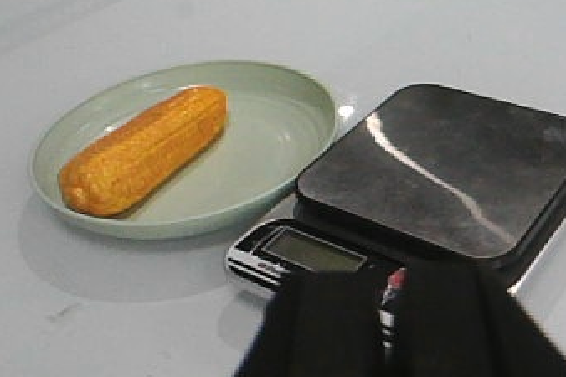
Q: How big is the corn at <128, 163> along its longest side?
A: 12.5 cm
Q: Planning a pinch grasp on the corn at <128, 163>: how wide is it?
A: 4.2 cm
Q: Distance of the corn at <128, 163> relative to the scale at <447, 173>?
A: 19.1 cm
